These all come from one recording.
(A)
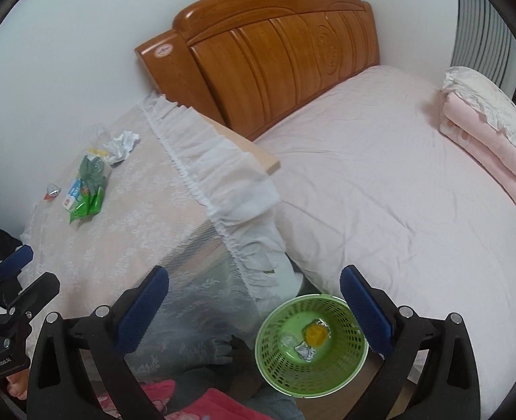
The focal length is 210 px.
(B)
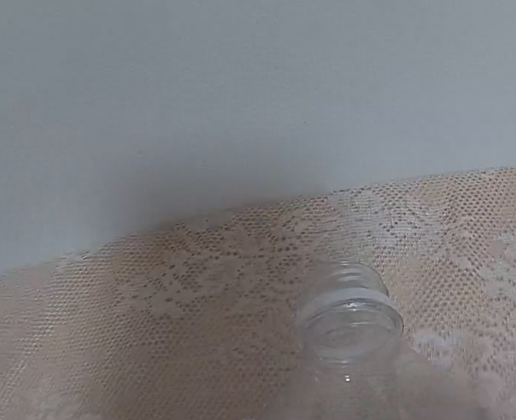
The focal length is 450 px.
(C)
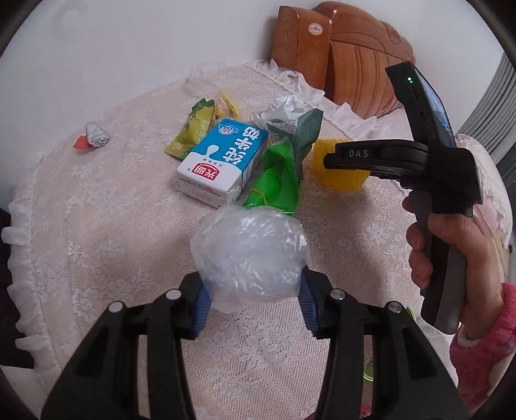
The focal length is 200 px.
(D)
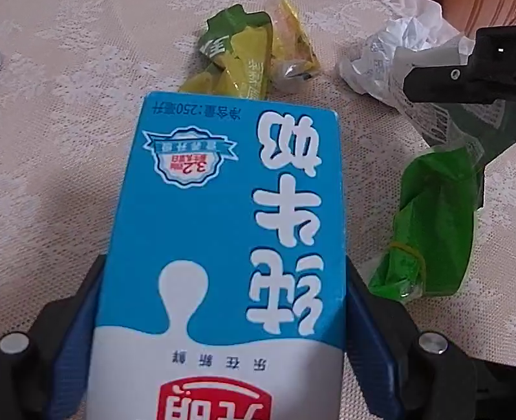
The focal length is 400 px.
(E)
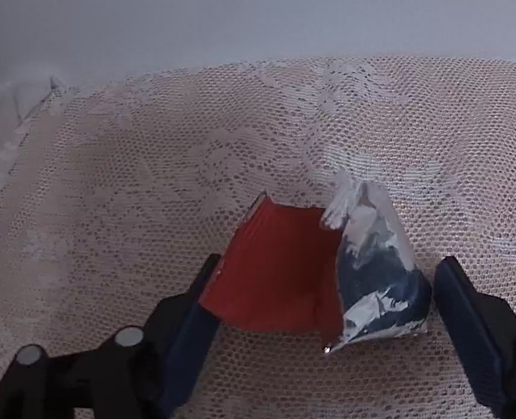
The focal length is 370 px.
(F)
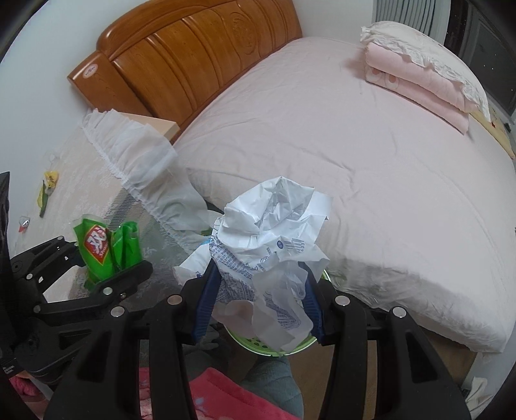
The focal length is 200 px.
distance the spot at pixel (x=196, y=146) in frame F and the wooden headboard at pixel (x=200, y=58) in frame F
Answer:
Roughly 39.1 cm
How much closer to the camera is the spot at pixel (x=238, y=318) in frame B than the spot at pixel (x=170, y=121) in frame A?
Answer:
24.0 cm
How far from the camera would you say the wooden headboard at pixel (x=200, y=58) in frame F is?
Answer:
Roughly 60.5 cm
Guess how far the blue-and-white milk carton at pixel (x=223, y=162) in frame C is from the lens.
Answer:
Roughly 19.6 cm
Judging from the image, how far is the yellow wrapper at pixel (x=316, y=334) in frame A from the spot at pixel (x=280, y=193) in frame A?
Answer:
Roughly 48.4 cm
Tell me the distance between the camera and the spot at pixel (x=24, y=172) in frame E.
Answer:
Roughly 16.5 cm
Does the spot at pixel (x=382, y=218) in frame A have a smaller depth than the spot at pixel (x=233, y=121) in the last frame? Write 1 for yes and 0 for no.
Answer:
1
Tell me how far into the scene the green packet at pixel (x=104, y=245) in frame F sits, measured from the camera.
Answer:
Roughly 11.4 cm
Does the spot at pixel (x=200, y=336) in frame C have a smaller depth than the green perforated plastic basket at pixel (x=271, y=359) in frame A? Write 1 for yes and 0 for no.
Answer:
1
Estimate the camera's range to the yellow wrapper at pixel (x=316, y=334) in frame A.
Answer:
Roughly 58.8 cm
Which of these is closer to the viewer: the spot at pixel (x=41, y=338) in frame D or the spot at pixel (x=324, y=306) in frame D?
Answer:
The spot at pixel (x=41, y=338) in frame D
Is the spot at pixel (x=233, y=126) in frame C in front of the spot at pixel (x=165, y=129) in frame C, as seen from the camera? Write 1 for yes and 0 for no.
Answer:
1
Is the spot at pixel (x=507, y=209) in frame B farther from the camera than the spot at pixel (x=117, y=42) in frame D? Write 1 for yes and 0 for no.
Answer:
0
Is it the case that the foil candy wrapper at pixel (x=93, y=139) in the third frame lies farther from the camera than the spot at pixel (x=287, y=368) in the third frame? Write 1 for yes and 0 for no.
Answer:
1
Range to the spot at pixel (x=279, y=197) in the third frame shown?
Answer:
Roughly 19.5 cm
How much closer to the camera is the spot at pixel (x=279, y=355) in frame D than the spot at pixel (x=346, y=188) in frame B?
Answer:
9.8 cm
